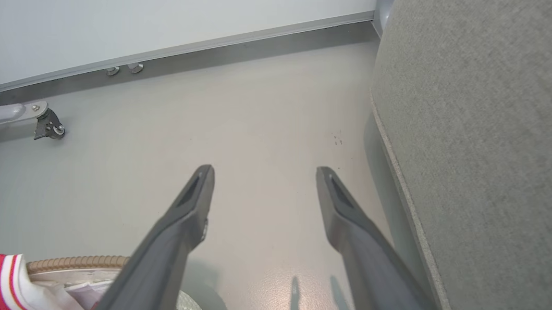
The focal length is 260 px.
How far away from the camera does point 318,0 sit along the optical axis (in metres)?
0.486

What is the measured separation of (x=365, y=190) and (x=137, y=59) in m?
0.543

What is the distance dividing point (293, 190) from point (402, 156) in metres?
0.183

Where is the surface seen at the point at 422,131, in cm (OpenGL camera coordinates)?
(12.0, 1.9, -21.9)

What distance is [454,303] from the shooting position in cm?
19.9

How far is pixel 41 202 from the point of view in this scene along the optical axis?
0.454 meters

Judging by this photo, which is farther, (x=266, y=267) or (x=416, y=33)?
(x=266, y=267)

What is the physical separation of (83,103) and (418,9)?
711 millimetres

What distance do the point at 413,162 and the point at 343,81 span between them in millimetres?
321

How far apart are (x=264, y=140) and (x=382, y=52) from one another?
240 mm

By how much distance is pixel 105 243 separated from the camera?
39.6 centimetres

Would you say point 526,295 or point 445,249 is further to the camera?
point 445,249

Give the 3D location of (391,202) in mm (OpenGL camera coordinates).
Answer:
(165, -69, -380)

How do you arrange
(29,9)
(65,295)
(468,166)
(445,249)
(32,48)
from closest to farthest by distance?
(468,166) < (445,249) < (65,295) < (29,9) < (32,48)

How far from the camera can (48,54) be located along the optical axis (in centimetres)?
51.1

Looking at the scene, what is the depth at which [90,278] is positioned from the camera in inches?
9.87

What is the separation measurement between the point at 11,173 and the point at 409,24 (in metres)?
0.770

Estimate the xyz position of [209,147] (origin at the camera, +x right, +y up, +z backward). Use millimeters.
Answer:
(-125, 13, -472)

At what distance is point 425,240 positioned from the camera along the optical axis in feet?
0.776

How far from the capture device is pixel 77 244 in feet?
1.310

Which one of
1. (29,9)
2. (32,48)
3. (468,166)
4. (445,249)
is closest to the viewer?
(468,166)

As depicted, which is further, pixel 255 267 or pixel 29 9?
pixel 29 9

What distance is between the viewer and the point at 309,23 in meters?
0.521
